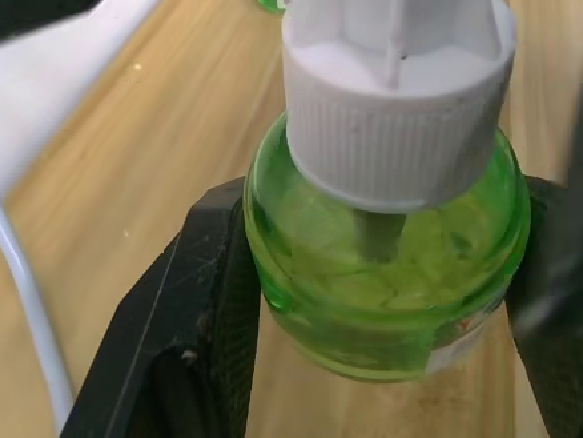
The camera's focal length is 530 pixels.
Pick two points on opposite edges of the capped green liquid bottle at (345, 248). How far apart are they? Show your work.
True span ≈ 3.7 cm
Edge pixels: (249, 241), (519, 263)
Span in pixels = √((519 − 249)² + (263 − 241)²) = 271 px
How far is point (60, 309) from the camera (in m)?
0.203
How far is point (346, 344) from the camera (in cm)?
7.2
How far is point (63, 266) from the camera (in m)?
0.217
